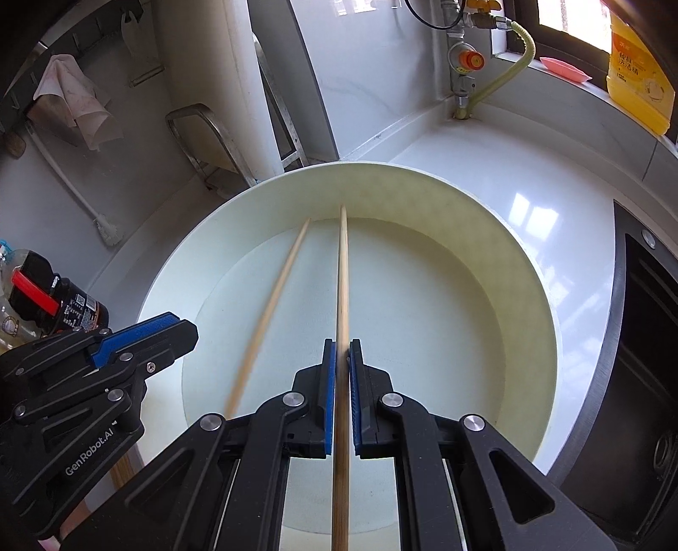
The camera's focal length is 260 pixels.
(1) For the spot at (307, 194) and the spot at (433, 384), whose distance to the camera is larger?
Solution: the spot at (307, 194)
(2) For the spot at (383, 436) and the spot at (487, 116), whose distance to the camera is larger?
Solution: the spot at (487, 116)
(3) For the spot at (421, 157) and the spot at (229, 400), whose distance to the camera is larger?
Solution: the spot at (421, 157)
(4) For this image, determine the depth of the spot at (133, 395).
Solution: That's 0.067 m.
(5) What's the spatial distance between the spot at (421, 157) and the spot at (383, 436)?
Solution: Somewhere around 0.346 m.
